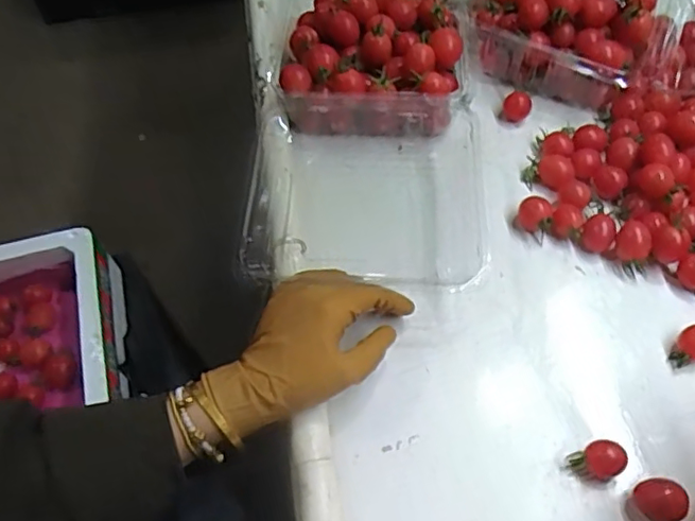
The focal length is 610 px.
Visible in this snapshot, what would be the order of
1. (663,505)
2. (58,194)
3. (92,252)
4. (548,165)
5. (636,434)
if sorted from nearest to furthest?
(663,505)
(636,434)
(548,165)
(92,252)
(58,194)

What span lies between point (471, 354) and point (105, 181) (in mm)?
1534

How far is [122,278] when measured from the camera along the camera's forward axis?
74.8 centimetres

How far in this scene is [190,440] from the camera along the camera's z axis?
38.1cm

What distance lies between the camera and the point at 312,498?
1.222 feet

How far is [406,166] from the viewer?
525mm

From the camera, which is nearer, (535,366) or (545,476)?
(545,476)

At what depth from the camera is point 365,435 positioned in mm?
415

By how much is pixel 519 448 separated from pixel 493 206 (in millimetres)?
199

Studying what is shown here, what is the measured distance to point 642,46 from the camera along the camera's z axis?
523 mm

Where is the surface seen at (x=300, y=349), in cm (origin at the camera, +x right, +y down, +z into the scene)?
(-2.8, 5.7, 38.9)

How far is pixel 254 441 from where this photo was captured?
1.730 ft

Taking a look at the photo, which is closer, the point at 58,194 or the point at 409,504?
the point at 409,504

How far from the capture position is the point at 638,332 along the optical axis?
438 mm

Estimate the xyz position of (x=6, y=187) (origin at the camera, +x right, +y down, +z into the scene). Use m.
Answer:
(-0.907, -0.192, 1.785)

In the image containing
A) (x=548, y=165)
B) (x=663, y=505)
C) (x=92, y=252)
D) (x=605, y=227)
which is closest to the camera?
(x=663, y=505)

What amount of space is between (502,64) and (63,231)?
481 mm

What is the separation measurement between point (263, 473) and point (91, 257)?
1.106ft

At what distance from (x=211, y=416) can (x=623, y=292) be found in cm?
31.7

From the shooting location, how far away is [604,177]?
49.8 cm

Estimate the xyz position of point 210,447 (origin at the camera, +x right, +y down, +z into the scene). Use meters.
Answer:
(-0.084, 0.118, 0.390)

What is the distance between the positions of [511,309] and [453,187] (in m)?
0.117

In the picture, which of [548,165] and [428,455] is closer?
[428,455]
